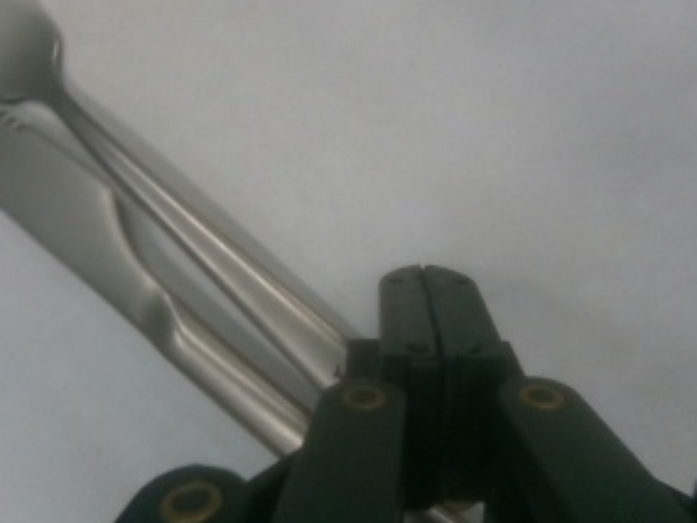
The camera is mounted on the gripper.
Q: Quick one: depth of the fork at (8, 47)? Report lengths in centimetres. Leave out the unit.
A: 13
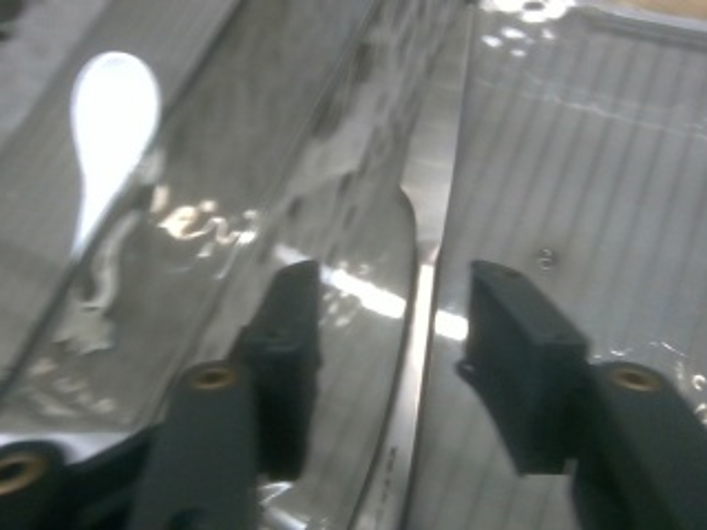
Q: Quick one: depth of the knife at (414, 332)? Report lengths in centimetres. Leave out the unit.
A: 18
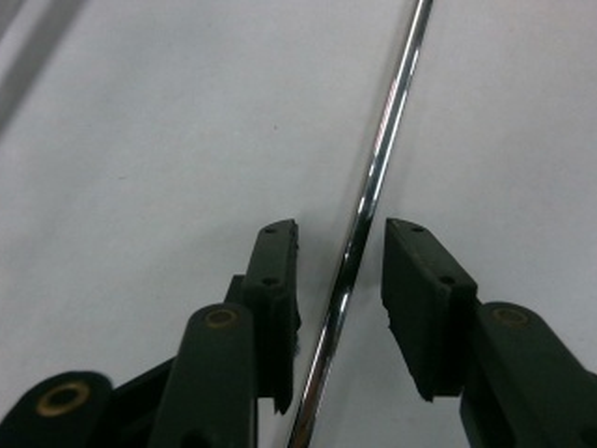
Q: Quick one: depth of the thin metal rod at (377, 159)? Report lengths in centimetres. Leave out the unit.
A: 11
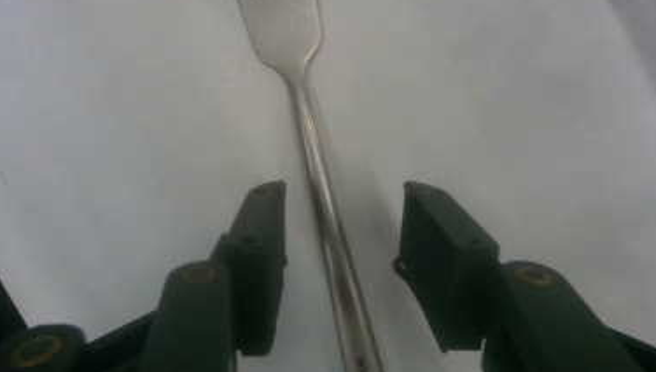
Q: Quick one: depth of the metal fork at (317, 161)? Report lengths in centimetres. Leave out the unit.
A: 12
